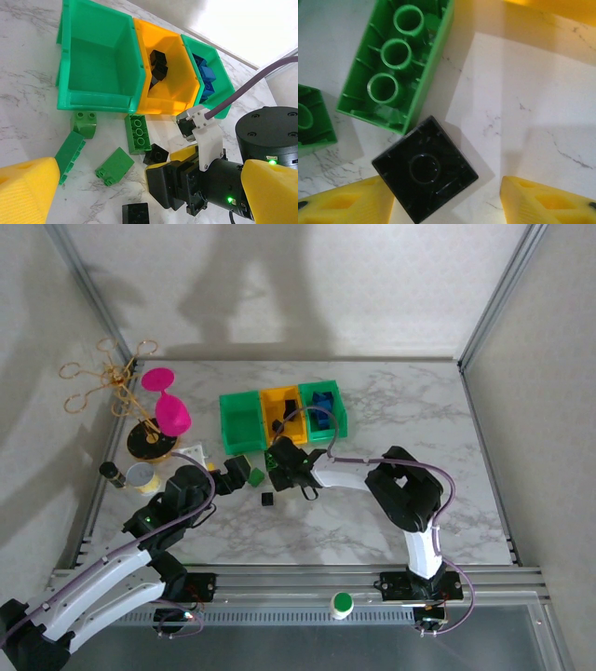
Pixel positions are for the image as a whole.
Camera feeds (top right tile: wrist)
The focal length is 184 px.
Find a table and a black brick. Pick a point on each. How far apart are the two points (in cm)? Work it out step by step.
Table: at (521, 93), depth ≈ 9.7 cm
Black brick: at (424, 175), depth ≈ 7.8 cm
Gap across the image ≈ 6.1 cm
Depth gap = 9.7 - 7.8 = 1.9 cm
Straight-line distance = √(gap across the image² + depth gap²) = √(6.1² + 1.9²) = 6.4 cm
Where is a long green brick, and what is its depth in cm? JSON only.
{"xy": [395, 60], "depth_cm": 9.1}
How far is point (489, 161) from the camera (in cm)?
9.5
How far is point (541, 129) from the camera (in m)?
0.095
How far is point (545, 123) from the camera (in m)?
0.096
